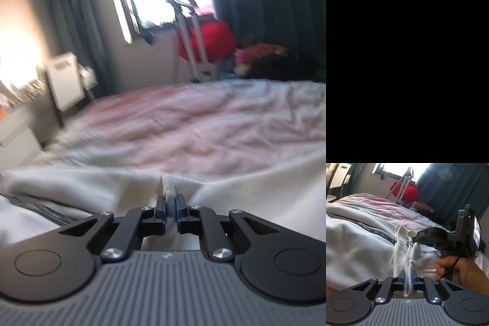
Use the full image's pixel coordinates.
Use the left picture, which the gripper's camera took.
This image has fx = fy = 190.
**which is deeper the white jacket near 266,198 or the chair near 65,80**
the chair

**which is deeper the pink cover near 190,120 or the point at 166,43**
the point at 166,43

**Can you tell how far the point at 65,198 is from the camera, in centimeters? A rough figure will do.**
22 cm

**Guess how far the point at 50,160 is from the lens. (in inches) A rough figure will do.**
14 in

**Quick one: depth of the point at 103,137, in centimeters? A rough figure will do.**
37 cm

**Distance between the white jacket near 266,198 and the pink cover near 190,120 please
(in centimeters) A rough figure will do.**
24 cm

